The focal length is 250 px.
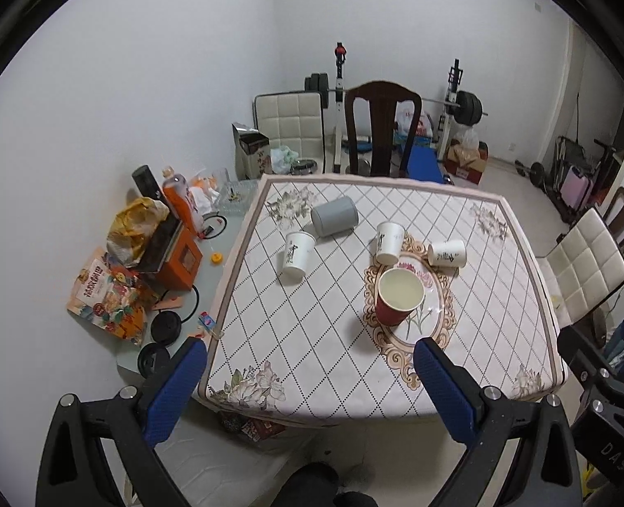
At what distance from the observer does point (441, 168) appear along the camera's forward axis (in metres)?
2.13

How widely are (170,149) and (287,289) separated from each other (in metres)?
0.61

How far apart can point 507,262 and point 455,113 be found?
1.85 m

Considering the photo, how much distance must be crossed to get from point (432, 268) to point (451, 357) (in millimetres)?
231

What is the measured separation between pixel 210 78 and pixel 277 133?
64.9 centimetres

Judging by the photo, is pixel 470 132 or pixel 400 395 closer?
pixel 400 395

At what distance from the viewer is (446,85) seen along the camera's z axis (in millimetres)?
1773

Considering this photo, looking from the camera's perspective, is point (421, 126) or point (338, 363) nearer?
point (338, 363)

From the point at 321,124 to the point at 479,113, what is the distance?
1.45 meters

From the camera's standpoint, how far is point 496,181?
2.10 metres

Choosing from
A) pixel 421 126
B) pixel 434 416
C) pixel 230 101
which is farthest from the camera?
pixel 421 126

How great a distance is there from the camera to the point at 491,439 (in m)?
0.04

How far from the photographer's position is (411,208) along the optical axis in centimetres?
72.9

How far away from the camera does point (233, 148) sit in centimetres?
117.8

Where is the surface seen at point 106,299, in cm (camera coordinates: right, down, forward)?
(-46.2, 9.6, 42.4)

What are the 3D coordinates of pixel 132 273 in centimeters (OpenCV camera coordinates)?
(-45.0, 4.6, 51.9)

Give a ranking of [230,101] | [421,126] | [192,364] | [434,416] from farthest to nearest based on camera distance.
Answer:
[421,126] > [230,101] > [434,416] > [192,364]

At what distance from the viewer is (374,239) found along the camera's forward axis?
656mm

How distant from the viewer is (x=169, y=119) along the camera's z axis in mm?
655

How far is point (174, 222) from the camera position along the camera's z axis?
0.57 metres

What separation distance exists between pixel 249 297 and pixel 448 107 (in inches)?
91.37

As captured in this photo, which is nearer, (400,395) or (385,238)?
(400,395)

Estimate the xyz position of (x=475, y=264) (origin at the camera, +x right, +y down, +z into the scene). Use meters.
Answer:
(0.445, 0.024, 0.588)
